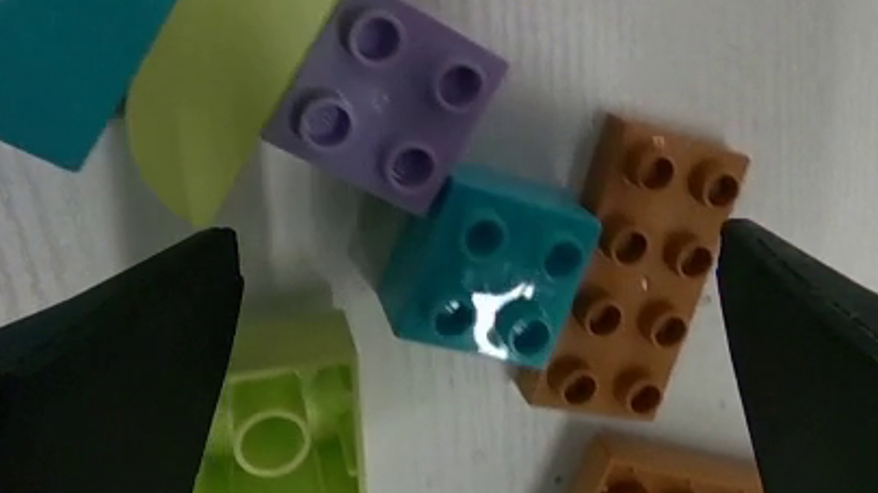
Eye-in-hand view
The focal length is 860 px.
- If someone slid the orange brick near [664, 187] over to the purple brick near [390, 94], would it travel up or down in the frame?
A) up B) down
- A)
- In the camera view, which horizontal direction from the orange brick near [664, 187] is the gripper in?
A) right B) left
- B)
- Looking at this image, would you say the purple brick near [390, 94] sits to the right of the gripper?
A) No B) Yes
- A)
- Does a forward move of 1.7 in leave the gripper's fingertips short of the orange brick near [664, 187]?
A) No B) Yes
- A)
